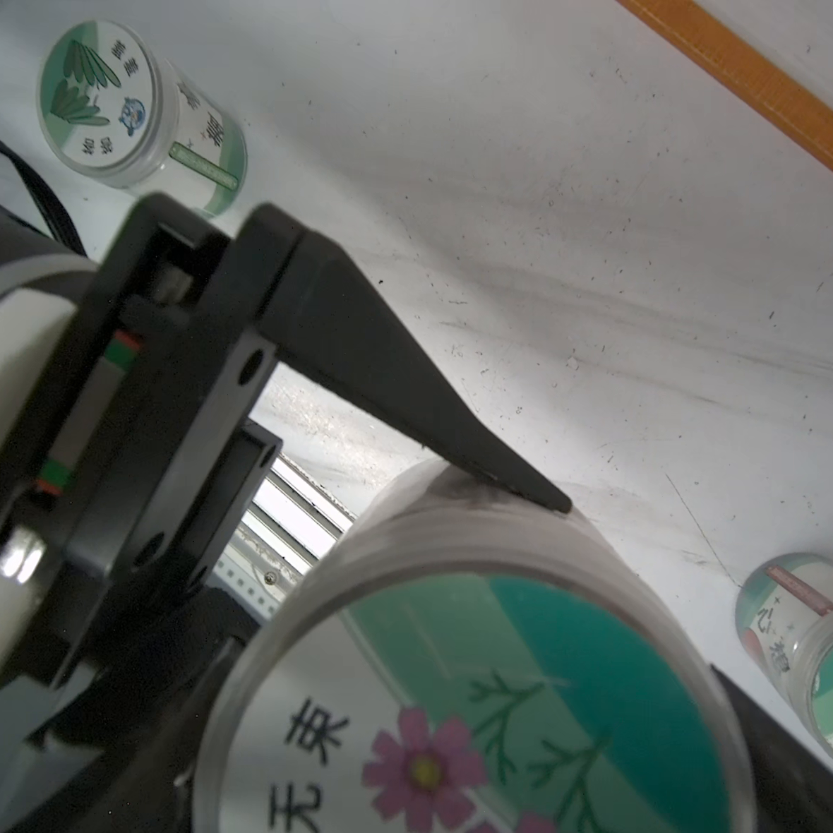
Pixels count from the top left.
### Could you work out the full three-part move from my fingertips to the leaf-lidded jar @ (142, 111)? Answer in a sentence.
It's 7.2 inches to the left, 4.6 inches up and 10.0 inches forward.

